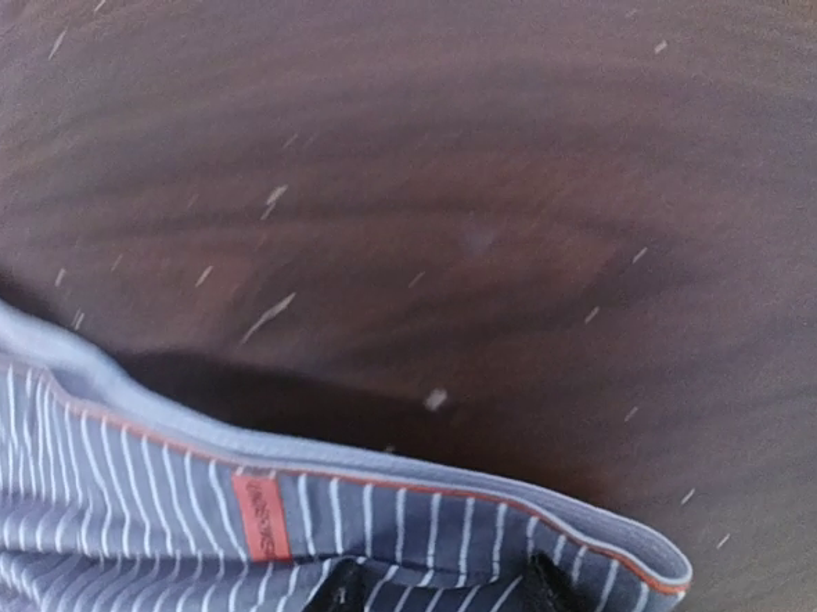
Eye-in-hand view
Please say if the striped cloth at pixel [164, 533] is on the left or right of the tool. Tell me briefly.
Horizontally, the striped cloth at pixel [164, 533] is offset from the gripper to the left.
